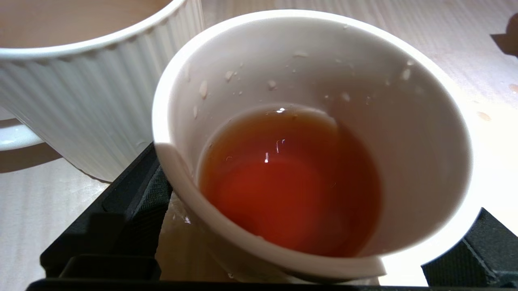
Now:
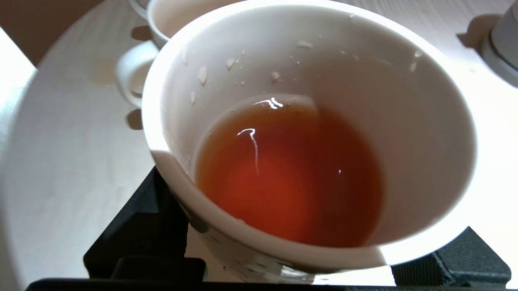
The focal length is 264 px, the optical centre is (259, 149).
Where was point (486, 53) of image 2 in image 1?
out of view
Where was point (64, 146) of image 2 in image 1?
out of view
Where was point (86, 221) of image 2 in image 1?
out of view
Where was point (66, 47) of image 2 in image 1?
out of view
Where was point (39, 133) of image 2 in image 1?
out of view
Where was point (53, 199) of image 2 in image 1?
out of view
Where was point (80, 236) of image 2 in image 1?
out of view
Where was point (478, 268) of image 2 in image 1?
on the gripper
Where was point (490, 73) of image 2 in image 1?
out of view
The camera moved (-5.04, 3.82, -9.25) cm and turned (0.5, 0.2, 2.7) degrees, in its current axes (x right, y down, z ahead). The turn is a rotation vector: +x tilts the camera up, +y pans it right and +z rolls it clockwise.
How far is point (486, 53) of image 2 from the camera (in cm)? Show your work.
Same point in image 1: out of view, so can't triangulate
Estimated depth ~ 33.9 cm
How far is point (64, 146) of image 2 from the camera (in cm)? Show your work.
Same point in image 1: out of view, so can't triangulate
Estimated depth ~ 24.3 cm
